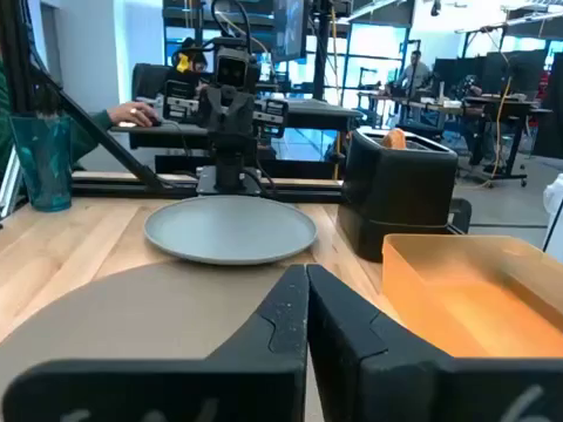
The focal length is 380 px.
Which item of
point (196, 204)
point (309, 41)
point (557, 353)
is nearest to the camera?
point (557, 353)

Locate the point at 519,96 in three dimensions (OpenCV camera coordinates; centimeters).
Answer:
(268.6, -129.4, 429.5)

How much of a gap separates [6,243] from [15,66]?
0.31m

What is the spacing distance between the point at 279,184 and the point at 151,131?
1.549 ft

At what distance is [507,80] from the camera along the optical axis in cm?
429.7

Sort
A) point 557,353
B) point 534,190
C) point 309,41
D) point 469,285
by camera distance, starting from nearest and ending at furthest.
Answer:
point 557,353 → point 469,285 → point 309,41 → point 534,190

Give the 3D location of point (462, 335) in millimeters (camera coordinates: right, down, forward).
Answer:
(146, 100, 304)

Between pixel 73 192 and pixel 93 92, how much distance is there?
5.25 metres

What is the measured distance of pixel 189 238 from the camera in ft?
1.87

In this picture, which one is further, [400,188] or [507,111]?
[507,111]

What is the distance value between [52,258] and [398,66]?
5575 millimetres

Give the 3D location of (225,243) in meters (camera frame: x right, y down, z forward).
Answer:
(-0.084, 0.048, 0.565)

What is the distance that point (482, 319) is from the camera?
1.407ft

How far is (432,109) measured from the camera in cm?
504.8

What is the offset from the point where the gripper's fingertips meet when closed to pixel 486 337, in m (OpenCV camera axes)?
(0.208, 0.114, 0.290)

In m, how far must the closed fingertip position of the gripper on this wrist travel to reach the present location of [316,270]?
0.01

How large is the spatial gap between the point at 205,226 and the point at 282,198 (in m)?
0.20

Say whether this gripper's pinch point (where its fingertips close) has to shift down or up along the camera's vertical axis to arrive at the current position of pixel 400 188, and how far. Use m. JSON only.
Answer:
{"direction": "up", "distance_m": 0.051}

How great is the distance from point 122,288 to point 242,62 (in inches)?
14.10

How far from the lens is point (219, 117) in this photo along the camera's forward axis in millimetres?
527

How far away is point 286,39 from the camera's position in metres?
1.19

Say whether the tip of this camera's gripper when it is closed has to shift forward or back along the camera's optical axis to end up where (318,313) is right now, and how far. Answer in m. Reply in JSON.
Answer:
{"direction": "back", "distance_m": 0.026}

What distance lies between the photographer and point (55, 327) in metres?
0.35

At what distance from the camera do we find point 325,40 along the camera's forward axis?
1.56 metres

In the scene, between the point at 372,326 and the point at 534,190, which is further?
the point at 534,190

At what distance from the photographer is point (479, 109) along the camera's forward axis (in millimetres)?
4628
